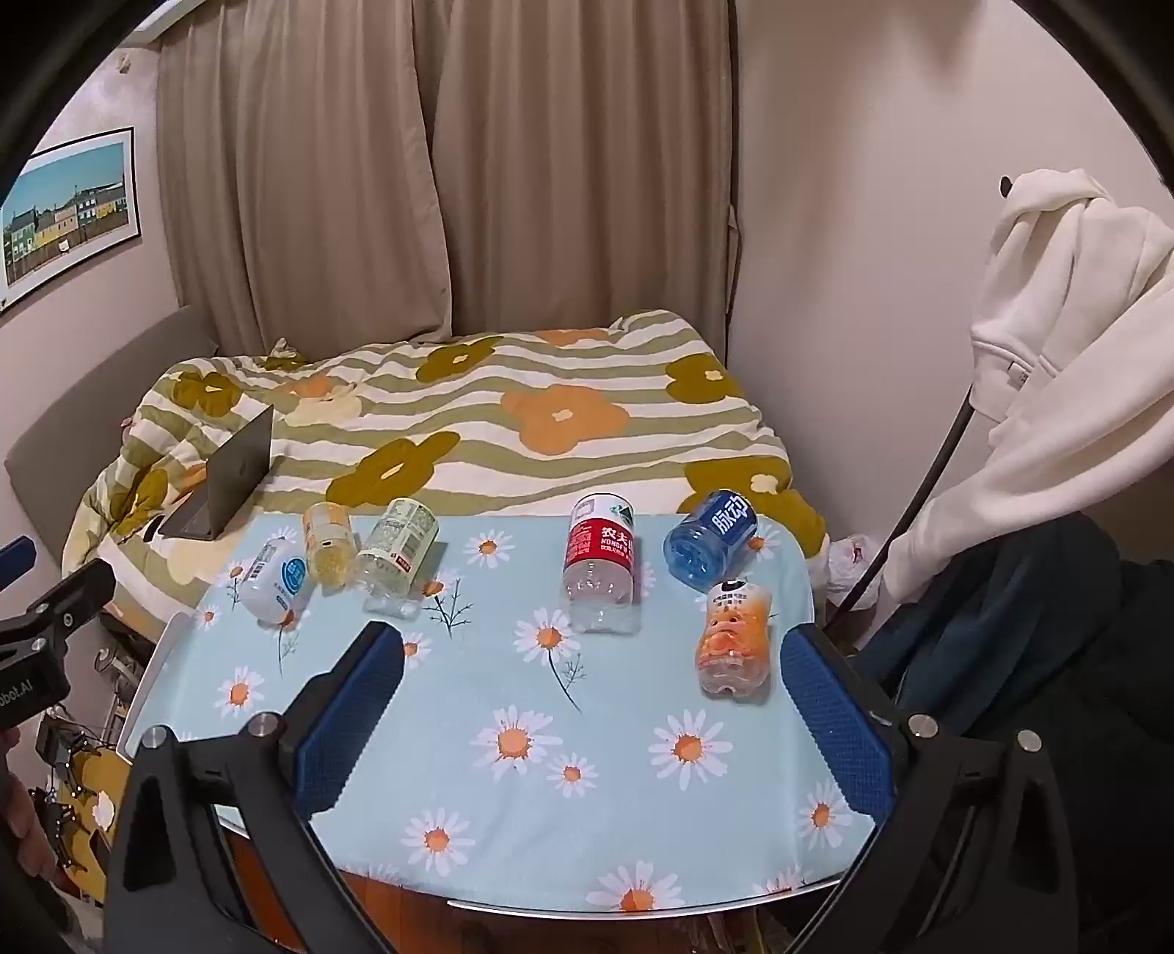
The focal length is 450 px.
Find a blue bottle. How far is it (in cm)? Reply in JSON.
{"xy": [703, 544], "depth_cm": 39.7}
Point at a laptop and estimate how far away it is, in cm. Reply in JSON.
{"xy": [238, 465], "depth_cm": 79.0}
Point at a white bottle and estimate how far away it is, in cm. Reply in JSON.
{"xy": [271, 588], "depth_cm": 36.2}
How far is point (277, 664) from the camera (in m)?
0.348
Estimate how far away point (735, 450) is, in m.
0.805
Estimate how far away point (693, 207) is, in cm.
126.2
